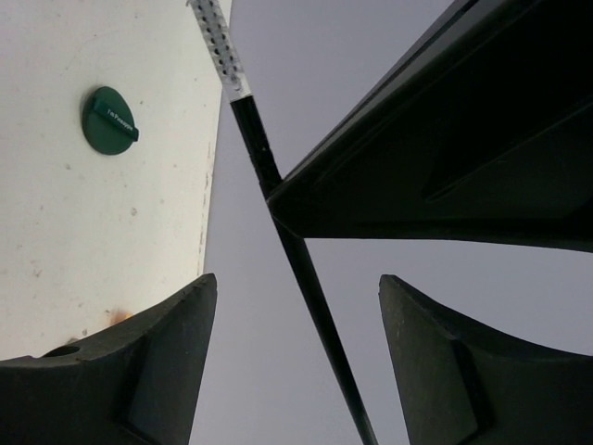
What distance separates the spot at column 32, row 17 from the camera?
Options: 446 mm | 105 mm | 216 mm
216 mm
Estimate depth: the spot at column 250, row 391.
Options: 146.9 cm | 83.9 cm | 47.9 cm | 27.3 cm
47.9 cm
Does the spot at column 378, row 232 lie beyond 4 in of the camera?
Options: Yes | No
No
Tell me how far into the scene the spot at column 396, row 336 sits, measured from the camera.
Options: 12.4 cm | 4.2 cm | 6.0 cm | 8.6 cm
12.4 cm
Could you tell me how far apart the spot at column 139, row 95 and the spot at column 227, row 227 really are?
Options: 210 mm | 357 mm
210 mm
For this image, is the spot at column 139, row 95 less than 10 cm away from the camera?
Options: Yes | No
No
